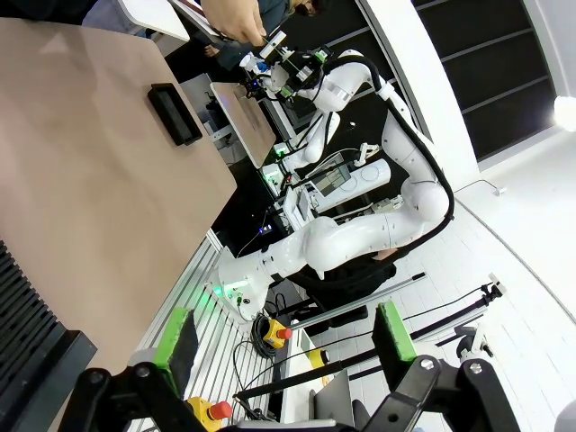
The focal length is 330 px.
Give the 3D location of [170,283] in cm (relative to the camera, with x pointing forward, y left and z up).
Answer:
(54.8, 20.8, -11.0)

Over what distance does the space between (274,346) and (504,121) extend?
205.50 inches

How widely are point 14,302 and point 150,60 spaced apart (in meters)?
0.822

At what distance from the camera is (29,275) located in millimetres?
290

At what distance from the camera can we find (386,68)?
419.5 cm

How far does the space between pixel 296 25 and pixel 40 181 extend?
4.494m

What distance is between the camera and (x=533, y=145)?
13.488 feet

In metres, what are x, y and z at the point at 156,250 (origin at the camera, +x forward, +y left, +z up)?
(0.551, 0.235, -0.053)

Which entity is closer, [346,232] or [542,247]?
[346,232]

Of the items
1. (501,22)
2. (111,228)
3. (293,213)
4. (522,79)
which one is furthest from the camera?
(522,79)

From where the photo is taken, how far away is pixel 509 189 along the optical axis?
3735 mm

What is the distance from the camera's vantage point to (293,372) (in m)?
1.060

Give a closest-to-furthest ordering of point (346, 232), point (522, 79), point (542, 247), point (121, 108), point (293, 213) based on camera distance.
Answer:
point (121, 108) → point (346, 232) → point (293, 213) → point (542, 247) → point (522, 79)

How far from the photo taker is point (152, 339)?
62.8cm

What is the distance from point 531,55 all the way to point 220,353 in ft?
19.250

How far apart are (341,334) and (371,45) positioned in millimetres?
3809

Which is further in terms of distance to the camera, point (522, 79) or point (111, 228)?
point (522, 79)

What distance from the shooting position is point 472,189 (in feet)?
14.015

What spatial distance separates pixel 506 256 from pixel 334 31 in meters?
3.600

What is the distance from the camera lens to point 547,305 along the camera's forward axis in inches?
82.83

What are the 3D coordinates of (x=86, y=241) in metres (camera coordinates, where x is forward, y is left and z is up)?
(0.403, 0.285, -0.030)

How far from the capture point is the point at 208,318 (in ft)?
2.820
